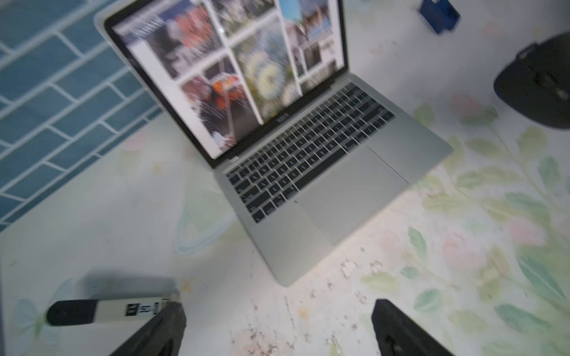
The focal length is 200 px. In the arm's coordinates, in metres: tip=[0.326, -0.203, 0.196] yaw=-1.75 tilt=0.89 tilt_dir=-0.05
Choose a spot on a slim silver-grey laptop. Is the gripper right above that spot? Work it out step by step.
Slim silver-grey laptop: pixel (313, 151)
Where the gripper would land: (300, 291)
Offset right in the picture: about 0.030 m
Offset up in the picture: about 0.188 m
Picture right, in the arm's axes = (cos(yaw), sin(yaw)) = (cos(-1.75), sin(-1.75)) = (-0.178, -0.984)
Picture up, in the arm's axes = (-sin(yaw), cos(yaw)) = (0.984, -0.178)
Move = offset right * picture right + offset up * picture up = 0.030 * (-0.178, -0.984) + 0.188 * (0.984, -0.178) = (0.180, -0.063) m
Target = tip + move = (0.326, -0.203) + (0.180, -0.063) = (0.506, -0.266) m
Length of the move = sqrt(0.180^2 + (-0.063)^2) = 0.191 m
Lined up (within 0.02 m)? 0.191 >= 0.02, so no
